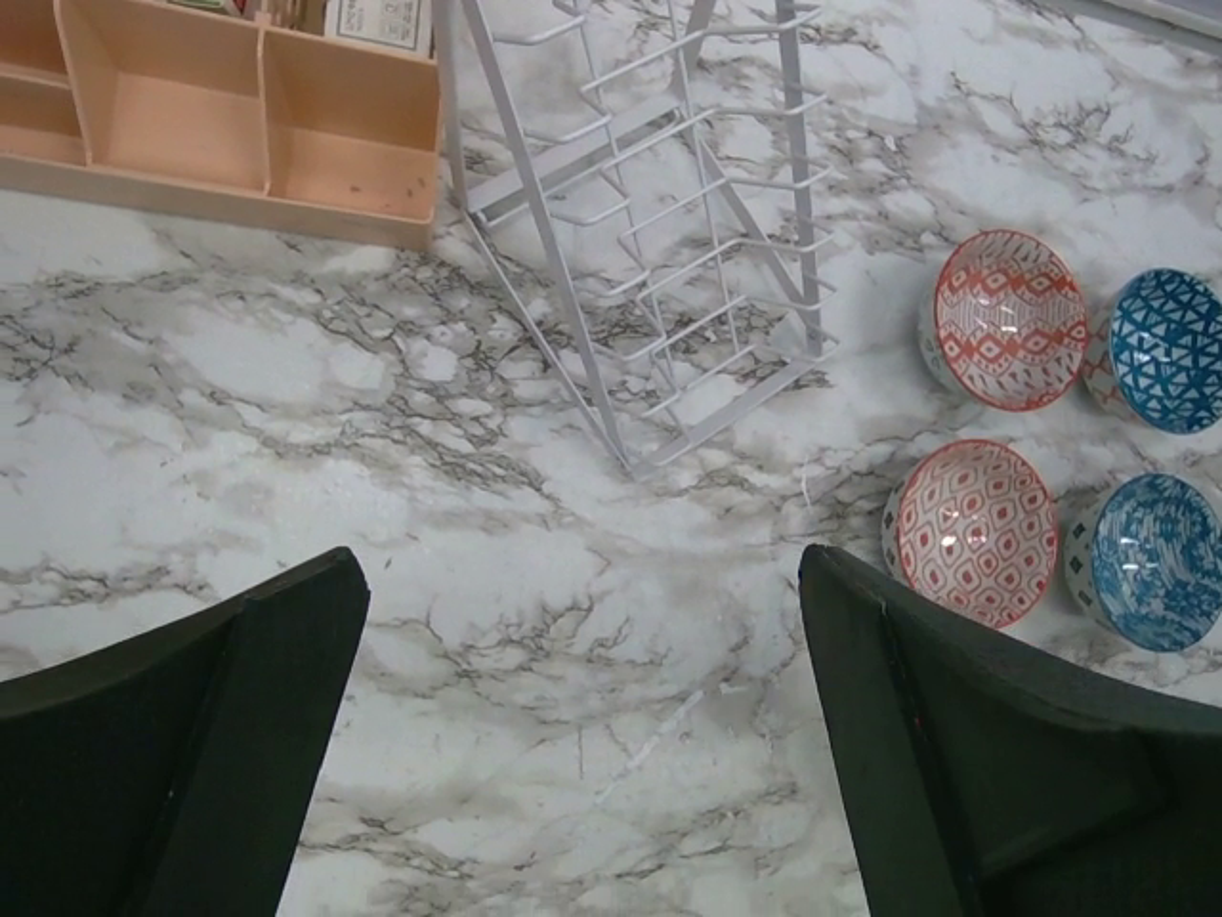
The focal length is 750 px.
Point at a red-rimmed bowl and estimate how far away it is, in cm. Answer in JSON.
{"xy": [1003, 323], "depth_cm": 52.4}
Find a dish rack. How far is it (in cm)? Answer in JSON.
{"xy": [684, 325], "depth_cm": 47.7}
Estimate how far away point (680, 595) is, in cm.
46.3
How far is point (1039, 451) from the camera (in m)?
0.543
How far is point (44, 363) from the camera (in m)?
0.382
